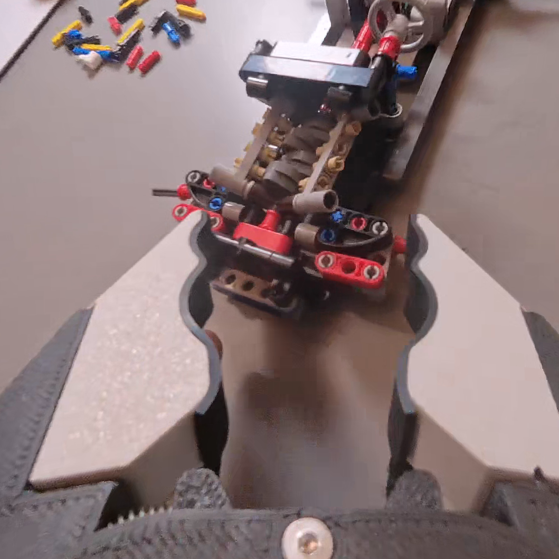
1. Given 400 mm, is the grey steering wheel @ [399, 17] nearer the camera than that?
Yes
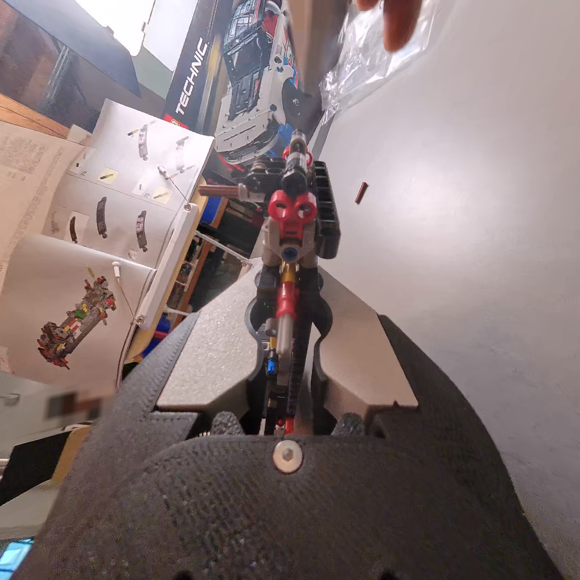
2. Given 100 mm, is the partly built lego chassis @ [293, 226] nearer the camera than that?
Yes
